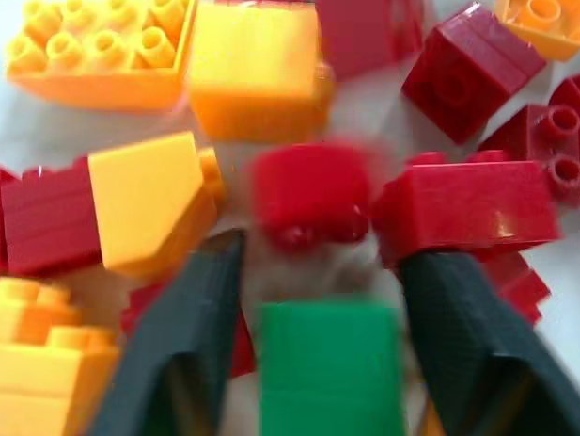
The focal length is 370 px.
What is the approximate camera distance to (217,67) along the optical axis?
0.107 metres

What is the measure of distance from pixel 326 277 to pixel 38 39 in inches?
4.75

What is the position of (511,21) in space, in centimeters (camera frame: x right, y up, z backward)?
(7.9, 7.0, -13.0)

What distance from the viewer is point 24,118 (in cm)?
13.4

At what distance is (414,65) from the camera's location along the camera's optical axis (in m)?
0.123

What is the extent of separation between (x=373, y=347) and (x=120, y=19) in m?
0.124

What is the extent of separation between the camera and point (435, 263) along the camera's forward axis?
78 millimetres

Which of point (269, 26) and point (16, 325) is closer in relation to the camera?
point (16, 325)

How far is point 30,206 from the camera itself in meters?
0.101

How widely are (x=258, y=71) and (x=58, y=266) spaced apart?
0.078 metres

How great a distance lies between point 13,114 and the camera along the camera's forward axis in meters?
0.135

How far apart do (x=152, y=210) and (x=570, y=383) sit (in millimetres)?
92

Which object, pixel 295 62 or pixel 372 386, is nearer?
pixel 372 386

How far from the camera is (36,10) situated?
12.1 cm

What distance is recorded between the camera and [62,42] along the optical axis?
0.116 m

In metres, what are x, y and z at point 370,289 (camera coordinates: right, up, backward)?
(0.024, -0.021, -0.111)

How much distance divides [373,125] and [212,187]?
6.1 centimetres

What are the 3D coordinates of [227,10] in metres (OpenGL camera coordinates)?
(-0.019, 0.063, -0.113)

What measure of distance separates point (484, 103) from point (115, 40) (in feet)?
0.375

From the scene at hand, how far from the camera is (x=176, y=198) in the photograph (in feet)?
0.306
